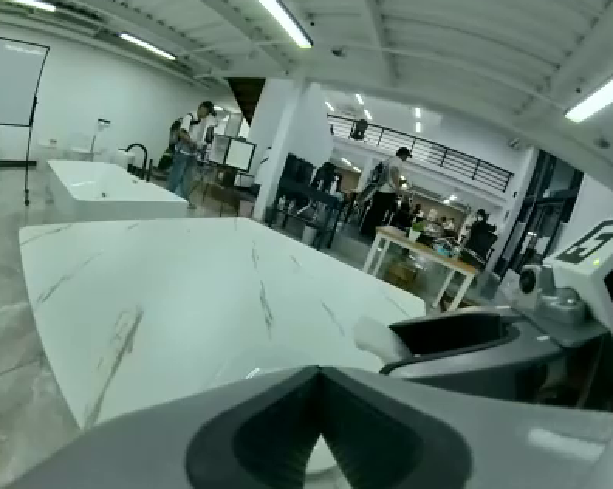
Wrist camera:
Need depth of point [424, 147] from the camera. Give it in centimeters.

526.7 centimeters

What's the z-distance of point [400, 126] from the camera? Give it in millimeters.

5013 millimeters

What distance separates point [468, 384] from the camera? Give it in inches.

3.4 inches

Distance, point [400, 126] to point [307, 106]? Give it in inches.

95.1 inches

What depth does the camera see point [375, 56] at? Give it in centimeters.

262.6 centimeters

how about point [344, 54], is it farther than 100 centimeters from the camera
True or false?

True

